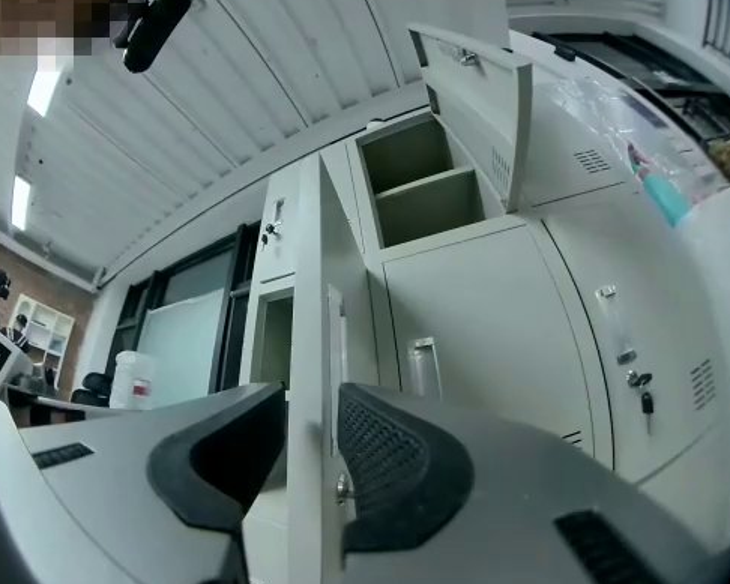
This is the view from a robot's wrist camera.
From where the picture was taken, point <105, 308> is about 204 centimetres away.
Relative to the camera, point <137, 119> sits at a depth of 90 centimetres.
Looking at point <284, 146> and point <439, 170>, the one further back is point <284, 146>.
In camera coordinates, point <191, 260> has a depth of 213 centimetres.
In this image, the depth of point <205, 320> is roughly 164 centimetres.
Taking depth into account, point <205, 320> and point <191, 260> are 102 centimetres apart.
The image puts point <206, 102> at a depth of 104 centimetres.
